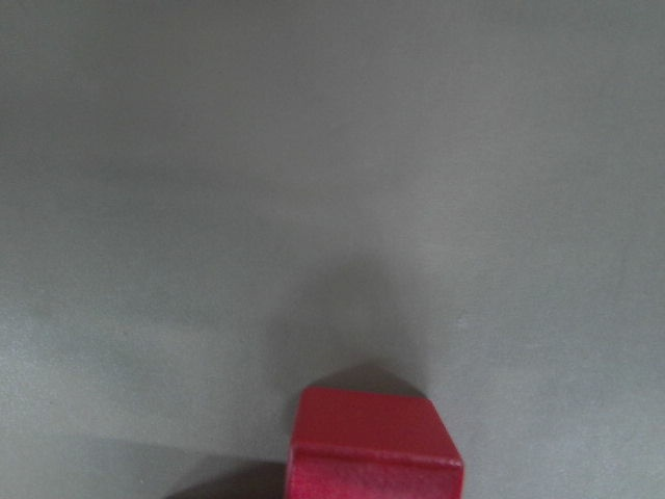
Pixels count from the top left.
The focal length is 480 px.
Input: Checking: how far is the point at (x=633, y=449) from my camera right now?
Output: around 186 millimetres
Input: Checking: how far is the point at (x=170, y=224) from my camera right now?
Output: around 183 millimetres
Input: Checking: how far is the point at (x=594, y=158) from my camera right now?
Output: around 179 millimetres
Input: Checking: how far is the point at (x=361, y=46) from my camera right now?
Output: around 178 millimetres
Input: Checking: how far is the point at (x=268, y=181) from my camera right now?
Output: around 181 millimetres
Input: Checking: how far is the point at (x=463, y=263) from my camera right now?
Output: around 183 millimetres
